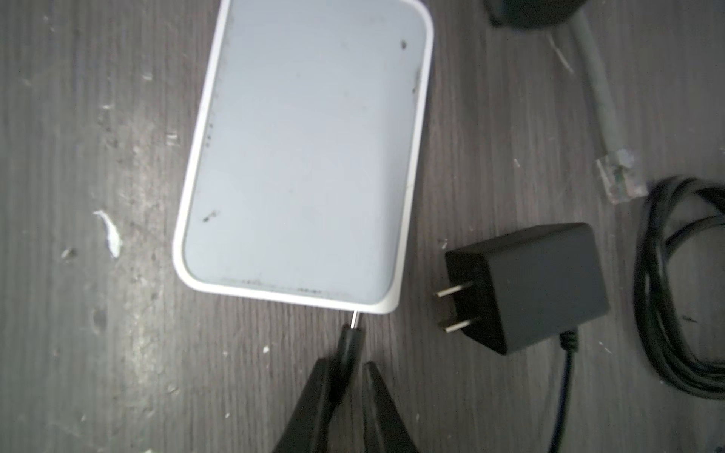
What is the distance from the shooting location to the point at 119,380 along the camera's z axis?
8.7 cm

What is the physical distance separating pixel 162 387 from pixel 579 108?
22.0 centimetres

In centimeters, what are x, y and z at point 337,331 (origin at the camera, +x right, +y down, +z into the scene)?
(-0.4, 3.8, 10.2)

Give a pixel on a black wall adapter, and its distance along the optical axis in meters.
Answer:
(540, 282), 0.092 meters

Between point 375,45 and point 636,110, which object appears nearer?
point 375,45

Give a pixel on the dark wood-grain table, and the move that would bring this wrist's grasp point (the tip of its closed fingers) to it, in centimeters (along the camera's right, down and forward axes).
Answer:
(78, 353), offset (-8.9, -1.1, -0.9)

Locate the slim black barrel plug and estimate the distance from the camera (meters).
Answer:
(350, 339), 0.100 meters

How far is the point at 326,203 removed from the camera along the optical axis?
0.091m

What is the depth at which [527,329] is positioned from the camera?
0.090 m

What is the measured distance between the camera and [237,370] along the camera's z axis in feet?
0.309

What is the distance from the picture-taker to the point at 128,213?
0.296 ft

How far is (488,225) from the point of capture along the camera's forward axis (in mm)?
118

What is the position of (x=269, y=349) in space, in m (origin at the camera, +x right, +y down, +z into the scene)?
(-0.029, 0.043, 0.097)

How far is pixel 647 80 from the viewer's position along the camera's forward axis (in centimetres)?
14.2

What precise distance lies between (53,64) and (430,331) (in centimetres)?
16.8

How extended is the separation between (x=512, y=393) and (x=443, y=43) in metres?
0.155

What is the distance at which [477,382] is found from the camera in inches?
4.46

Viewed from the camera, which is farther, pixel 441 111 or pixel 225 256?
pixel 441 111

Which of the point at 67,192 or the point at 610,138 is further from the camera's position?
the point at 610,138

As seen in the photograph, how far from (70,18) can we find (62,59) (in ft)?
0.048
